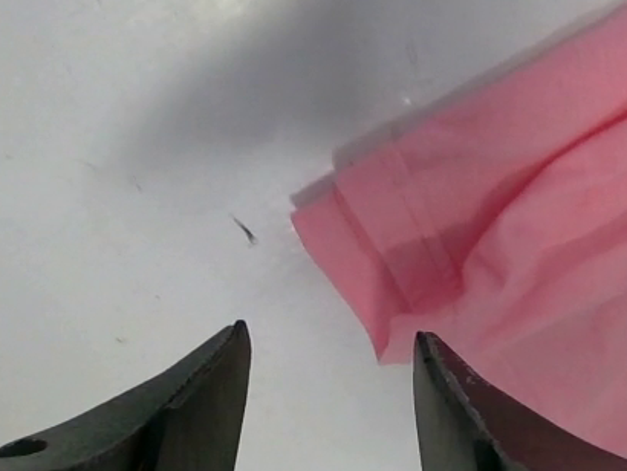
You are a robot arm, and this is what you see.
<question>What's the depth to the surface at <413, 245> (m)?</question>
<answer>0.216 m</answer>
<question>How far away from the viewer does the surface at <78, 115> sit (m)?</question>
<answer>0.202 m</answer>
<question>Is the surface at <328, 11> nearer than 0.37 m to the camera or not? True or false?</question>
<answer>true</answer>
<question>How far does the camera sit from the surface at <173, 393> (m)?</question>
<answer>0.099 m</answer>
